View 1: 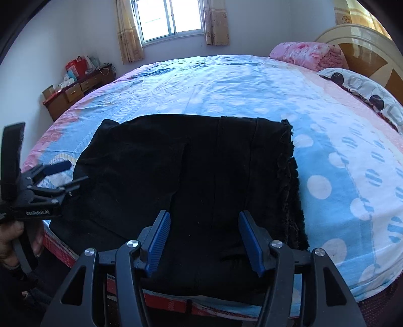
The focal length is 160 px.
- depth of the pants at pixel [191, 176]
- ~13.7 cm.
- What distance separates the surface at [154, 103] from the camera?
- ~36.1 cm.
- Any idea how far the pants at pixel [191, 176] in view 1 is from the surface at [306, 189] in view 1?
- ~11.6 cm.
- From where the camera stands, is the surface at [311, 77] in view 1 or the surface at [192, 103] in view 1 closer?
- The surface at [192, 103] in view 1.
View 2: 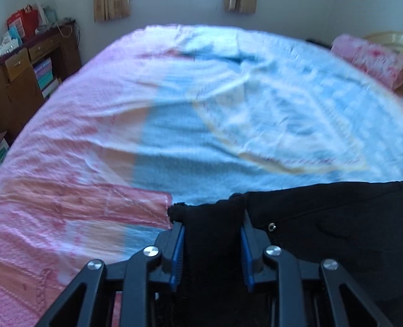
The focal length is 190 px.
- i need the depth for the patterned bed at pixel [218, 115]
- ~30.2 cm.
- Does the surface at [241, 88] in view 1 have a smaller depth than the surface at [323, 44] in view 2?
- Yes.
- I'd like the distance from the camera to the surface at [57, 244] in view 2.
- ~14.1 cm.
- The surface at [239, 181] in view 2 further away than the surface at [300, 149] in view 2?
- No.
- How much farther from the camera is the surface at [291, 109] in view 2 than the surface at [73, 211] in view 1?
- 19.4 cm.
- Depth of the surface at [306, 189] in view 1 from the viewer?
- ~13.1 cm.
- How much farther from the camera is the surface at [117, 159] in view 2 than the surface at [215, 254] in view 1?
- 11.9 cm.
